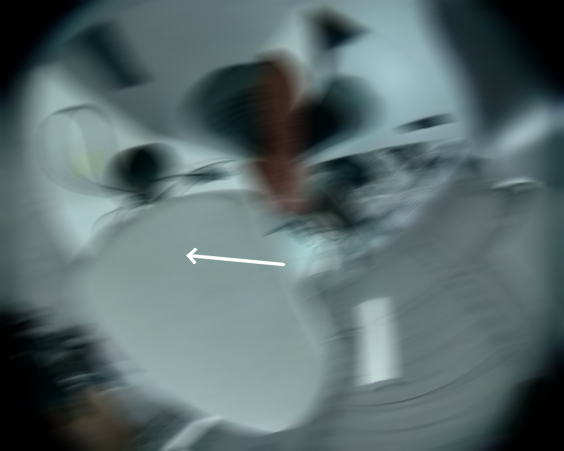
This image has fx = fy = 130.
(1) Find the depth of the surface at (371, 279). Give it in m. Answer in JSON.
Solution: {"estimate_m": 2.60}
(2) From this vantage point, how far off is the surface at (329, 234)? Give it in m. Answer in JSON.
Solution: {"estimate_m": 5.21}
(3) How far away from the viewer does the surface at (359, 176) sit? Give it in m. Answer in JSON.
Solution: {"estimate_m": 1.91}
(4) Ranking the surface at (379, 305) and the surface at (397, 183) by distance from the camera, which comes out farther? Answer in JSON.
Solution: {"estimate": "surface at (397, 183)"}
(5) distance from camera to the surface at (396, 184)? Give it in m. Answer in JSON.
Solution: {"estimate_m": 2.12}
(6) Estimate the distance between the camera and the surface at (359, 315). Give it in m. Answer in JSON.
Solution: {"estimate_m": 1.97}
